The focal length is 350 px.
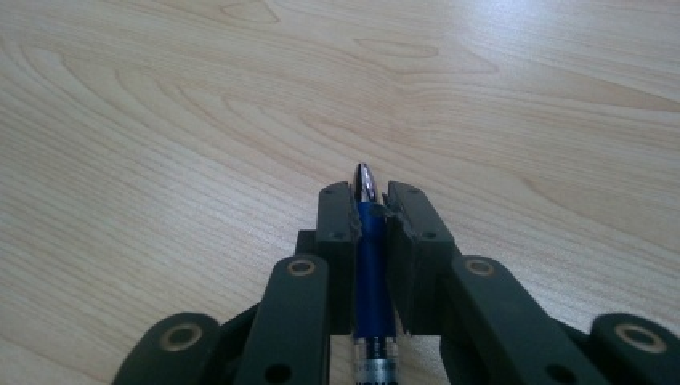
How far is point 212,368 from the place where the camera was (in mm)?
53

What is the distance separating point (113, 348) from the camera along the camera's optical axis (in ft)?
0.330

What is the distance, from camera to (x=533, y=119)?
131 mm

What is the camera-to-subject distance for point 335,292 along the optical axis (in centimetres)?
7.5

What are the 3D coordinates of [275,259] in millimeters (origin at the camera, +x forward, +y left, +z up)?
(111, 20, -21)

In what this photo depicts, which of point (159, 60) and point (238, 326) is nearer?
point (238, 326)

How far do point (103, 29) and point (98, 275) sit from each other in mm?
121

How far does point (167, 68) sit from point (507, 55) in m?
0.145

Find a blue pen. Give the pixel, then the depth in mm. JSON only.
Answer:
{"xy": [369, 265], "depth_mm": 84}

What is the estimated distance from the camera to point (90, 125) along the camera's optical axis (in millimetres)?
137

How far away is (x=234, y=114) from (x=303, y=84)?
30mm

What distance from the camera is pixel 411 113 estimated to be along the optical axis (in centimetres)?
13.4

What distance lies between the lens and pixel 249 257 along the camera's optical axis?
111 millimetres

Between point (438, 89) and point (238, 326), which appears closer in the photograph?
point (238, 326)

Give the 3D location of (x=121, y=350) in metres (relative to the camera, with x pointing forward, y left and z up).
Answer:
(0.100, 0.063, -0.046)

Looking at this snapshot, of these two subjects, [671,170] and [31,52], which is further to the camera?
[31,52]

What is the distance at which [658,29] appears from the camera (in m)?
0.149

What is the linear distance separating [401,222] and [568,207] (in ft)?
0.236
